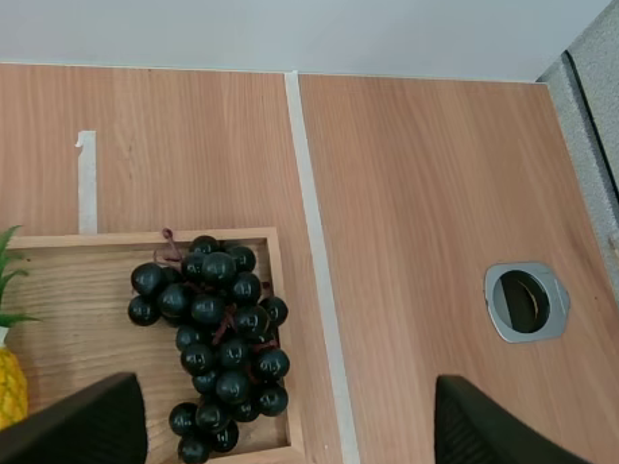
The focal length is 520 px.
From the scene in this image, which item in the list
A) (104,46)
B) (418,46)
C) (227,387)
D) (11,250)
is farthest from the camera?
(418,46)

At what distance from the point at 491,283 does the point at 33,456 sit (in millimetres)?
405

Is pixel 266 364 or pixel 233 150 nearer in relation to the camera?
pixel 266 364

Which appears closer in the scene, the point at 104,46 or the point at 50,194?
the point at 50,194

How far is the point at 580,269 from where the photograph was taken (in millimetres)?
458

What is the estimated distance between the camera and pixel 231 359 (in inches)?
12.43

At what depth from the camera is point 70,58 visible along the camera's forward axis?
425 mm

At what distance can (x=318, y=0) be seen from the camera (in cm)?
39.6

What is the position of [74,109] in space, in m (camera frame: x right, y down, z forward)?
(-0.179, -0.093, 0.415)

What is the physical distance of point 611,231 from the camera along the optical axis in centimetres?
45.7

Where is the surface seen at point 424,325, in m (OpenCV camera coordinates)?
(0.091, 0.075, 0.408)

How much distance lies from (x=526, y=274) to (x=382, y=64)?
0.750ft

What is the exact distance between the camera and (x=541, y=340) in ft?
1.392

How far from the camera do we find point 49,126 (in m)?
0.407

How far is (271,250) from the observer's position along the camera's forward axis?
38.0 centimetres

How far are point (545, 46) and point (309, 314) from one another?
13.24 inches

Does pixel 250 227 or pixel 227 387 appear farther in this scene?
pixel 250 227

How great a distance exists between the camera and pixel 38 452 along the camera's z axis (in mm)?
80

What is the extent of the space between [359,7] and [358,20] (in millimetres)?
15

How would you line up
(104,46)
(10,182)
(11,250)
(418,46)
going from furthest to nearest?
(418,46) > (104,46) > (10,182) > (11,250)

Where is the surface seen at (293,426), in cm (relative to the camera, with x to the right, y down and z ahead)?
(-1.0, 12.7, 33.8)

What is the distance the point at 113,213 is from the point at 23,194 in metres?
0.062

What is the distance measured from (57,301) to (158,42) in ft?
0.689
